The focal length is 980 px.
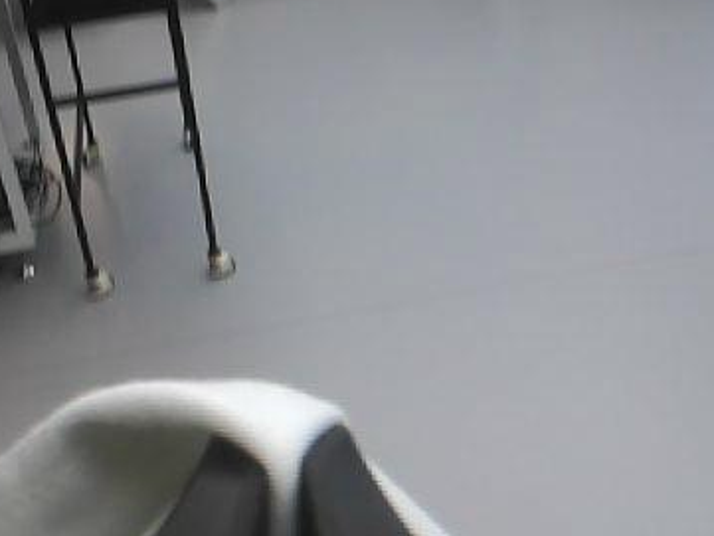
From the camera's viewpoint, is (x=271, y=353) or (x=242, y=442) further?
(x=271, y=353)

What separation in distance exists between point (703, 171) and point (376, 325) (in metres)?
1.311

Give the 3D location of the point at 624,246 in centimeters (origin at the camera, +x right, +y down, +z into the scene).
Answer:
(80.5, -6.8, 305.1)

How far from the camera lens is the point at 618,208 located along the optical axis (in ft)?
10.620

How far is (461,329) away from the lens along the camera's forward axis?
9.109ft

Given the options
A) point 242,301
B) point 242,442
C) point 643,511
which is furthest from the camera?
point 242,301

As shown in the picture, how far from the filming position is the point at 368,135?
3.835 m

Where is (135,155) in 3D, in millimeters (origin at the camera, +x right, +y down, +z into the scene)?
(-909, -464, 3946)

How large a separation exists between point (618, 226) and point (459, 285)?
57.2cm

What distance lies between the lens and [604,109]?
12.444 feet

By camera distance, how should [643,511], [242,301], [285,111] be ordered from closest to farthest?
[643,511], [242,301], [285,111]

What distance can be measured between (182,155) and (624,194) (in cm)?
170.3

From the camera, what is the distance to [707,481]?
7.331 ft

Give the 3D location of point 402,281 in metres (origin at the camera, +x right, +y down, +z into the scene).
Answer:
(0.137, 0.042, 2.996)

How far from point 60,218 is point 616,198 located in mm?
1958

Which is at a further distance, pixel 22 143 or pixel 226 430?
pixel 22 143

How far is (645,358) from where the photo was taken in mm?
2603

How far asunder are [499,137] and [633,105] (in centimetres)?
53.2

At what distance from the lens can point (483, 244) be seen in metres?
3.137

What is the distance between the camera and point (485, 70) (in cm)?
420.5

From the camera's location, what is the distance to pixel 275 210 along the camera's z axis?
11.262 ft

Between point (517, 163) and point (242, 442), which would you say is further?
point (517, 163)

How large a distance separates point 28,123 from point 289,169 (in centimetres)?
99.5
